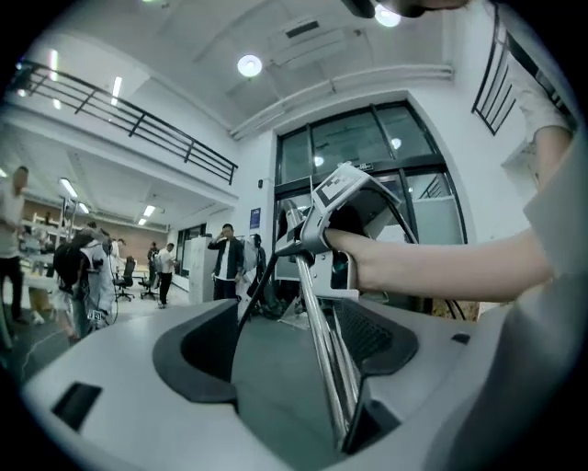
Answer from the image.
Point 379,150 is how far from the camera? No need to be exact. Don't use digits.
Seven feet
